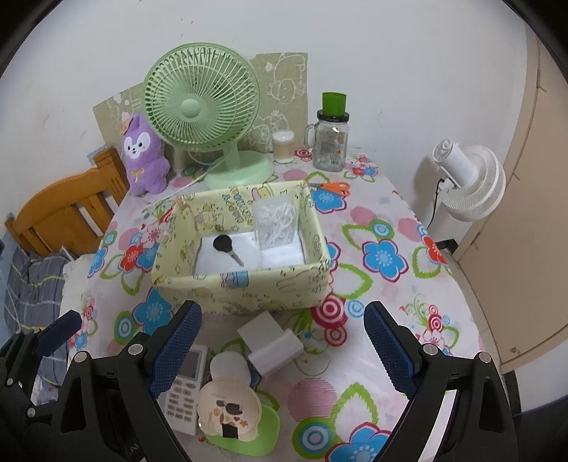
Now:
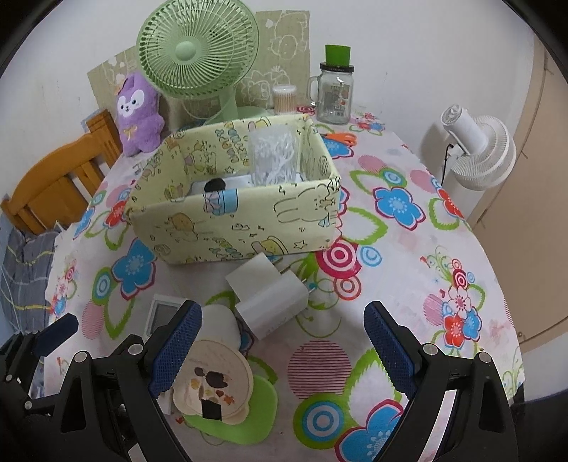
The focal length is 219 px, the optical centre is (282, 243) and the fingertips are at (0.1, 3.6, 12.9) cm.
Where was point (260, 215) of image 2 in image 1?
[266, 288]
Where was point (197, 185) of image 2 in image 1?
[206, 240]
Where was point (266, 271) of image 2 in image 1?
[270, 327]
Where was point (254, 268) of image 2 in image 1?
[260, 324]
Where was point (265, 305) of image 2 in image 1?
[270, 355]
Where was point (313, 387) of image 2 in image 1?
[307, 413]
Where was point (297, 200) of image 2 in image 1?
[295, 278]
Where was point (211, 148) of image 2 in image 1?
[218, 210]
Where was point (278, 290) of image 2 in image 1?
[281, 344]
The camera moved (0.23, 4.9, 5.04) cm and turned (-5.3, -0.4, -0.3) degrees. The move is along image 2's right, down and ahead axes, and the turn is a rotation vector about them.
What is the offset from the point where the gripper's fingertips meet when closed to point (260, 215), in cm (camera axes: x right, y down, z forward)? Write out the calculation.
Match in image 1: (266, 288)
Lens distortion: small
With the camera's turn undone = (266, 288) rotated by (5.3, 0.4, 0.3) degrees = (268, 267)
Disparity in y = 267 - 215 = 52 px
Pixels from centre = 267 - 243 = 24 px
Depth = (focal length * move down - pixels from centre * move ahead) / disparity = (219 * 4.9 - 24 * 5.04) / 52 = (1073.1 - 120.96) / 52 = 952.14 / 52 = 18.3 cm
Right of the camera = (x - centre x) * depth / focal length = (260 - 282) * 18.3 / 219 = -1.8 cm
Down from the camera = (y - centre y) * depth / focal length = (215 - 243) * 18.3 / 219 = -2.3 cm
From the fingertips = (right, down, depth) - fingertips = (-1.8, -2.3, 18.3) - (0.1, 3.6, 12.9) = (-1.9, -5.9, 5.4) cm
Between the fingers? no
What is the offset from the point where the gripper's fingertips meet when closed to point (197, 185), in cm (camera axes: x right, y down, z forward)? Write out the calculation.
Match in image 1: (206, 240)
Lens distortion: too large to triangulate
Depth by eye: about 30.9 cm
Right of the camera: about -12.9 cm
Down from the camera: about -8.8 cm
From the fingertips = (right, down, depth) - fingertips = (-12.9, -8.8, 30.9) - (0.1, 3.6, 12.9) = (-13.0, -12.4, 18.0) cm
Between the fingers? no
